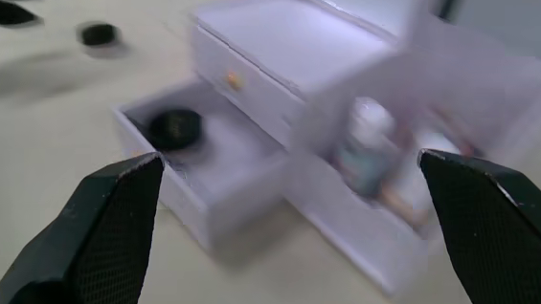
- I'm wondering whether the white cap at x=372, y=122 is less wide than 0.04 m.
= Yes.
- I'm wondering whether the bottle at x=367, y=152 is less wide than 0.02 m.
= No.
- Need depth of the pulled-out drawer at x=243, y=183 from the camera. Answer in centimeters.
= 28.4
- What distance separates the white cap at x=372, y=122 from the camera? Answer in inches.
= 10.4
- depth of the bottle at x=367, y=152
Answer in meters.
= 0.275
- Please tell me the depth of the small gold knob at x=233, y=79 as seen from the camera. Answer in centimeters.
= 33.1
